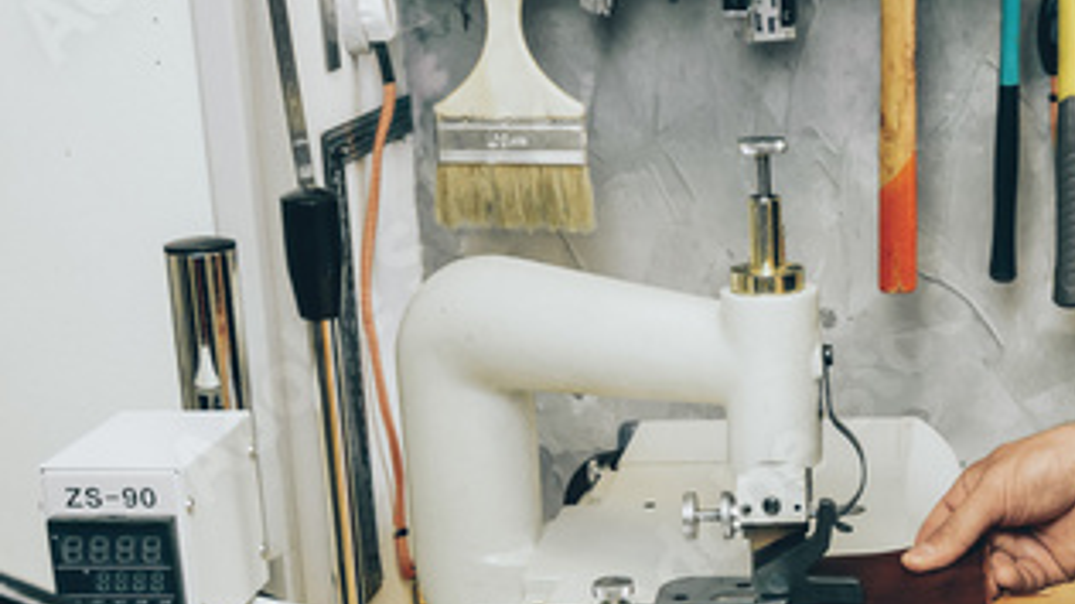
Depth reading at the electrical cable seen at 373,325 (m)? Approx. 1.84 m
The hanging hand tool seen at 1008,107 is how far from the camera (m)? Approx. 1.87 m
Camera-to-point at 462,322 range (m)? Approx. 1.49 m
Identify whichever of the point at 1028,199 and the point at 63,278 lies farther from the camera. The point at 1028,199
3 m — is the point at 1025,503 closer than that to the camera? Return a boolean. True
